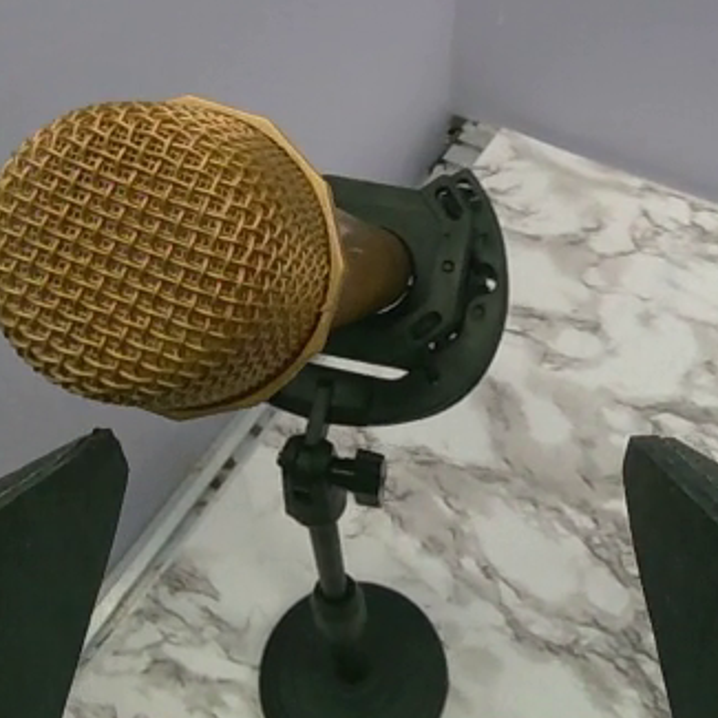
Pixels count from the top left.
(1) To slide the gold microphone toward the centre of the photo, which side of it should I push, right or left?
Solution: left
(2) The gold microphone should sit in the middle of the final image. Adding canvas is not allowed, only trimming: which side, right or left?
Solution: right
